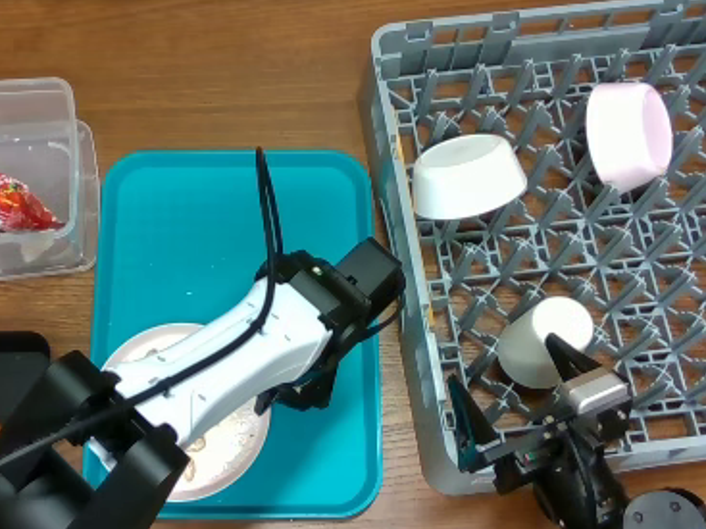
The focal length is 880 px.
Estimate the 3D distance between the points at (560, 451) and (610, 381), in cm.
7.5
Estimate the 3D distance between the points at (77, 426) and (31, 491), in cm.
4.6
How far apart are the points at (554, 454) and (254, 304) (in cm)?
27.5
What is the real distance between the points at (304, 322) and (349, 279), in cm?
12.1
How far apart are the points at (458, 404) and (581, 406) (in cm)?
10.9
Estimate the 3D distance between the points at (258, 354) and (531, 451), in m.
0.259
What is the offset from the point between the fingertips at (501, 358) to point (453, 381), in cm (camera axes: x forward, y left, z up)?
-1.8, 4.5, -1.8
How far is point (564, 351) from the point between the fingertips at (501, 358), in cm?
5.2
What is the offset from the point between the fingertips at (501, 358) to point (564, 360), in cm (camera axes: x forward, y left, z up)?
0.3, -5.5, -0.2
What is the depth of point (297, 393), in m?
0.791
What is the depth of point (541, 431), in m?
0.683
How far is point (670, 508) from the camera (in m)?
0.589
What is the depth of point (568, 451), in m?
0.677
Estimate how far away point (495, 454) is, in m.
0.677
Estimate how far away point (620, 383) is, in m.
0.699
